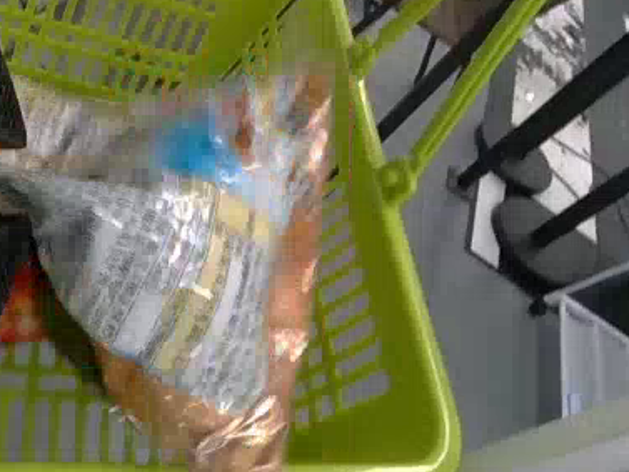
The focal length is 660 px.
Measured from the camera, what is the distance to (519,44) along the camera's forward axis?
296.1cm

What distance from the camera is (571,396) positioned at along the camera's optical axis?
1.747 m

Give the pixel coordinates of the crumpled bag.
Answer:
[176, 266]

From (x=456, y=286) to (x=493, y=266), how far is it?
7.28 inches

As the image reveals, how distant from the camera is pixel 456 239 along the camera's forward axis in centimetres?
200.8

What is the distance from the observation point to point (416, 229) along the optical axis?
1.942 meters

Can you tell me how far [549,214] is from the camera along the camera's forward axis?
2240 millimetres

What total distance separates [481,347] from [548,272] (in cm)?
39.2

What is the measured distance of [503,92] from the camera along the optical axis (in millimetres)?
2629

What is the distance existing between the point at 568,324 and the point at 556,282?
172 mm

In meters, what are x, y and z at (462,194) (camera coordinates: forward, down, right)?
(2.135, -0.136, 0.465)

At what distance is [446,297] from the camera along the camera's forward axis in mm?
1858

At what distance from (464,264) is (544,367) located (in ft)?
1.131

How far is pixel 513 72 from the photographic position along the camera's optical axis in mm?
2764

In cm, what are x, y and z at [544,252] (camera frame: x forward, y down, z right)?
(210.8, 4.7, 70.2)
